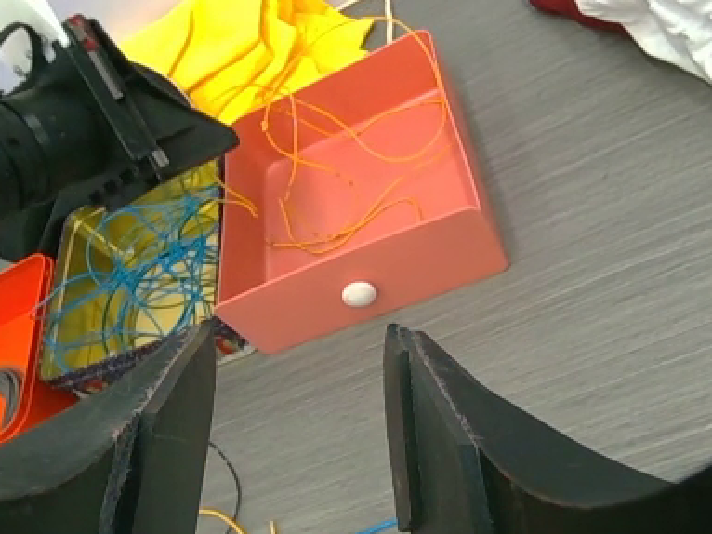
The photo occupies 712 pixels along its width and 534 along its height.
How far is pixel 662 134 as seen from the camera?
0.470 meters

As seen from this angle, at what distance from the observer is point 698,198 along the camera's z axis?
0.435m

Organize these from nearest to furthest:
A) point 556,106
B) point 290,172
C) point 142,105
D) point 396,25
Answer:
point 142,105 → point 556,106 → point 290,172 → point 396,25

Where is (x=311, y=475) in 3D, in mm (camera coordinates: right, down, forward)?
(-28, 128, 447)

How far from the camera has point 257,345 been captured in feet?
1.664

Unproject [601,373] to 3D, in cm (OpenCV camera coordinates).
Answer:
(13.2, 5.7, 40.2)

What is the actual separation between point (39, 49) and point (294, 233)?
0.244 meters

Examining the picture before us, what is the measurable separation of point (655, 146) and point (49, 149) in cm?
36.1

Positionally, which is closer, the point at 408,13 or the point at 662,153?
the point at 662,153

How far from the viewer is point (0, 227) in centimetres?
68.4

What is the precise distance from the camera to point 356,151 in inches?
23.45

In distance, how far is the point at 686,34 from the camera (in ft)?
1.439

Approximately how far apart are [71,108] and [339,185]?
252mm

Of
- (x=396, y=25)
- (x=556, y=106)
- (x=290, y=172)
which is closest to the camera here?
(x=556, y=106)

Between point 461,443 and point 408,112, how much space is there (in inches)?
20.69

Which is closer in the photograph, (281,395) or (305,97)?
(281,395)

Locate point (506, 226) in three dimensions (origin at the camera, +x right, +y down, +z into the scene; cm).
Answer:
(9.9, -2.7, 48.7)

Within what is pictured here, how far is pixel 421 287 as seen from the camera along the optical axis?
0.473 meters

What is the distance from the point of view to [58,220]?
643mm

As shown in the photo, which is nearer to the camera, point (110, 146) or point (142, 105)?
point (110, 146)

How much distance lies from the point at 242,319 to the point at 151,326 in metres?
0.142

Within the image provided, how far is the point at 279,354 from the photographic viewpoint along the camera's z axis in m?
0.513

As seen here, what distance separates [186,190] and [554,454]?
1.889 feet
